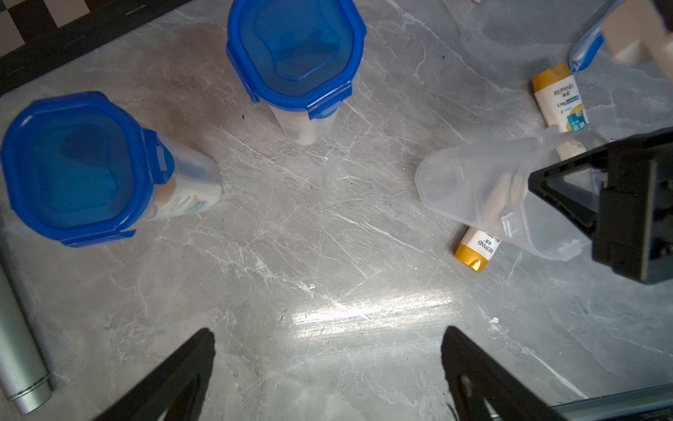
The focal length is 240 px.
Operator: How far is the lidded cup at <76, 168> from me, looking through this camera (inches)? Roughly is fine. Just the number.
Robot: 6
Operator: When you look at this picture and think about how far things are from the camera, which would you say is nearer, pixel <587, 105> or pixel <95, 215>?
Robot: pixel <95, 215>
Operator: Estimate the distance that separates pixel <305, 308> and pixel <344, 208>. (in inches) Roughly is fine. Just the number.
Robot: 5
